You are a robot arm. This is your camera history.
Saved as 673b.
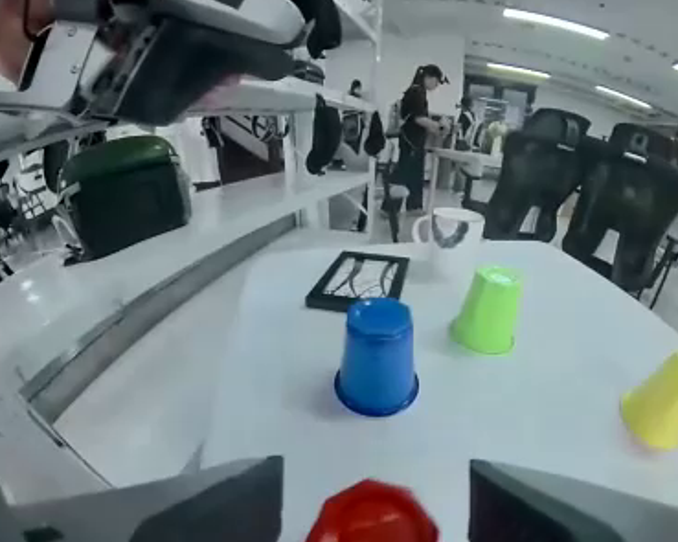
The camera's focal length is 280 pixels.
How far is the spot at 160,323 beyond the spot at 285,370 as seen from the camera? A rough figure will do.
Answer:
86 cm
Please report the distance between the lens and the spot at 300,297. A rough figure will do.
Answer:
36 cm
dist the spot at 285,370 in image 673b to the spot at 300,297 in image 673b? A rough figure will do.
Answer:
13 cm
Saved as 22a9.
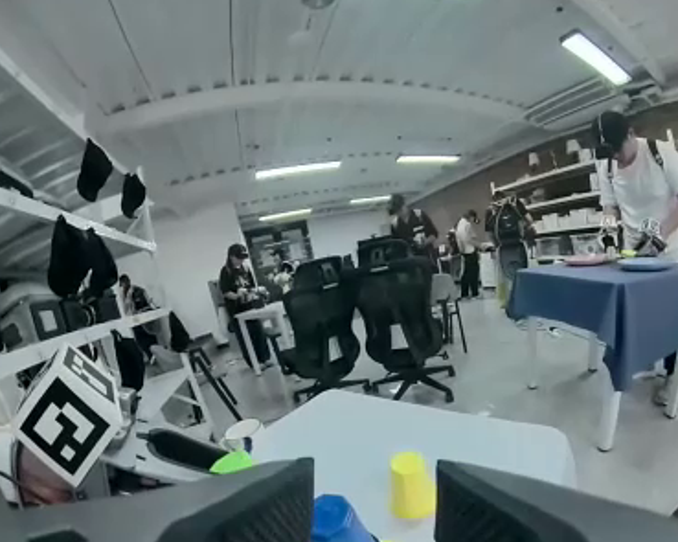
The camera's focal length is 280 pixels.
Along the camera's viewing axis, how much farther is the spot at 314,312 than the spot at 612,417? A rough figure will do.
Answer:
92 cm
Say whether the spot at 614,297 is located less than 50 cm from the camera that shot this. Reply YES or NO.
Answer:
NO
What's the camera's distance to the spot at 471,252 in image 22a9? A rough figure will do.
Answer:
460 cm
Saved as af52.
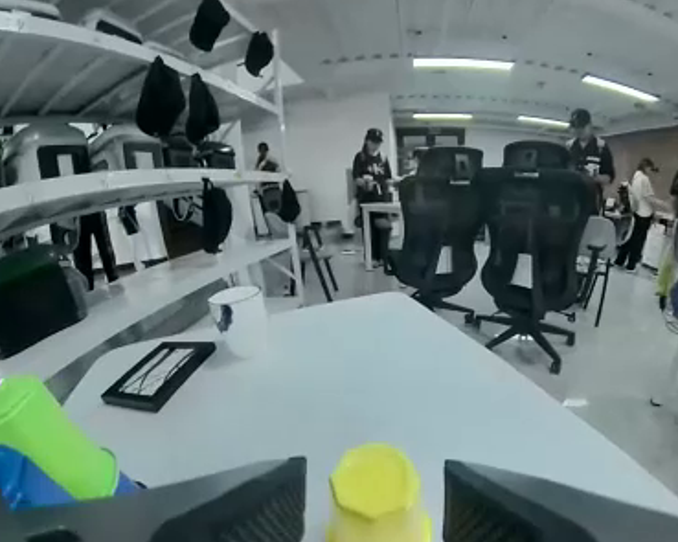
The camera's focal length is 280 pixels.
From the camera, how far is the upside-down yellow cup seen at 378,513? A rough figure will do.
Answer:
10 cm
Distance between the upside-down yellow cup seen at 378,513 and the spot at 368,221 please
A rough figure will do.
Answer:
310 cm
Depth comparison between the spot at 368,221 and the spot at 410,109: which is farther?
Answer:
the spot at 410,109
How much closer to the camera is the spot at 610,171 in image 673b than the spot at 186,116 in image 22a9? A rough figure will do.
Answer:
156 cm
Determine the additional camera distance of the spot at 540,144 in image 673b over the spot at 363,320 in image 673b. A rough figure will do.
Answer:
86 cm
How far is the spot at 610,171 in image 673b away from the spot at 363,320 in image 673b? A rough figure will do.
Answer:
141 cm
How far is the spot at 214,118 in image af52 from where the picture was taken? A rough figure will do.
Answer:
102 cm
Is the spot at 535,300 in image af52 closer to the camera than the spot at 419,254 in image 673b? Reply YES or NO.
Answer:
NO
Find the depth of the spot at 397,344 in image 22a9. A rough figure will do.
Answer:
157 cm
